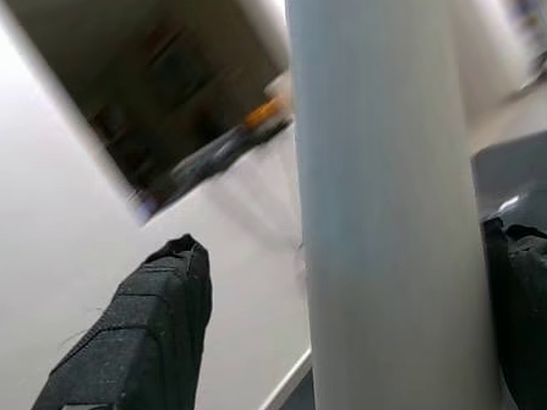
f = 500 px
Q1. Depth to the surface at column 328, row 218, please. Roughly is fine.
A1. 84 millimeters

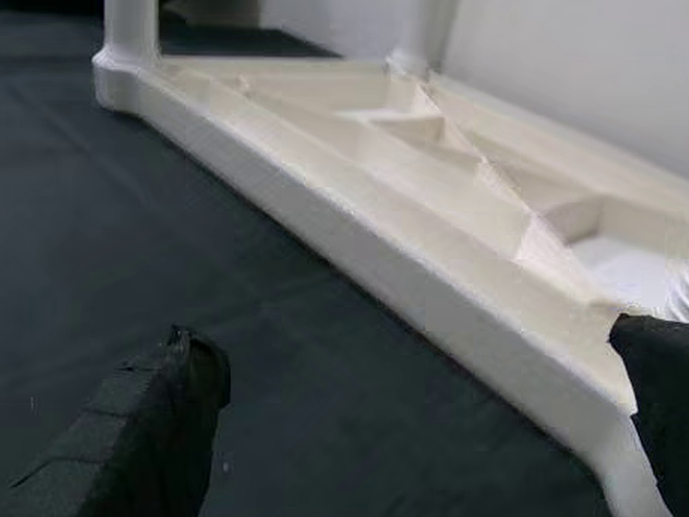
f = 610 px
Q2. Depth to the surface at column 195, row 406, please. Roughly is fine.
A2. 88 millimeters

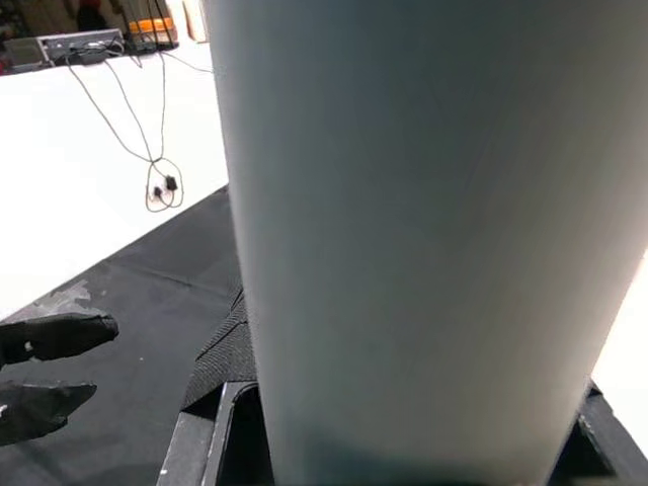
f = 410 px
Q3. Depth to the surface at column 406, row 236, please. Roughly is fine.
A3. 43 millimeters

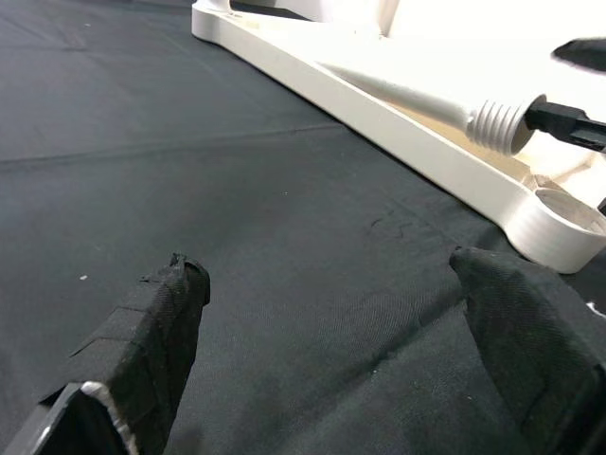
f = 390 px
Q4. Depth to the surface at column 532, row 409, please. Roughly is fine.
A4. 74 millimeters

